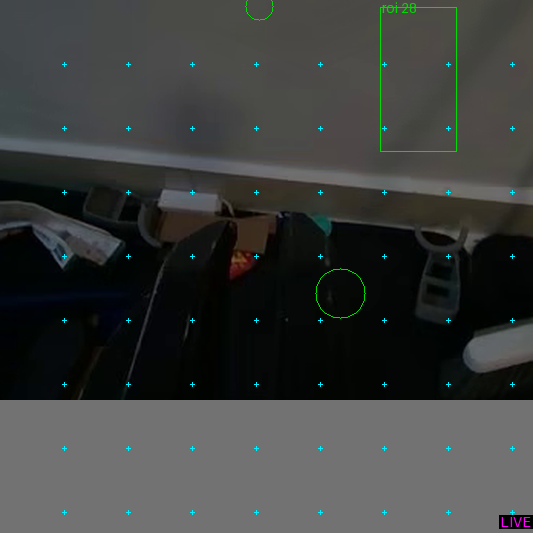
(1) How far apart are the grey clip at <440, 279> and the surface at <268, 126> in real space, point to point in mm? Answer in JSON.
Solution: {"value_mm": 293}
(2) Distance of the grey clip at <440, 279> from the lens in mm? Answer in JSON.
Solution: {"value_mm": 769}
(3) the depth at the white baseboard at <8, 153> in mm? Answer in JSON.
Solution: {"value_mm": 827}
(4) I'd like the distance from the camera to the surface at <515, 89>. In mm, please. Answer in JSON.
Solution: {"value_mm": 561}
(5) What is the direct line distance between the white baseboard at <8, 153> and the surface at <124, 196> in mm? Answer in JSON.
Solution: {"value_mm": 157}
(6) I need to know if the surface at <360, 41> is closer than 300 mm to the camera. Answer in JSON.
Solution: {"value": false}
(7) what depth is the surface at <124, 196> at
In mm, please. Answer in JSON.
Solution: {"value_mm": 852}
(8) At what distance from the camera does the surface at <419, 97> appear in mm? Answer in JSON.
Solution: {"value_mm": 592}
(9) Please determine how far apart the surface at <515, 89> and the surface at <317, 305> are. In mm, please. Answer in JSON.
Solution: {"value_mm": 543}
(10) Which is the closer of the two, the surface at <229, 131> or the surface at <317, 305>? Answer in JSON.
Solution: {"value": "surface at <317, 305>"}
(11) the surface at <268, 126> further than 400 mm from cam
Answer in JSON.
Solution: {"value": true}
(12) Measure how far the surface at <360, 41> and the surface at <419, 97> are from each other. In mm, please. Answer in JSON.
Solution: {"value_mm": 96}
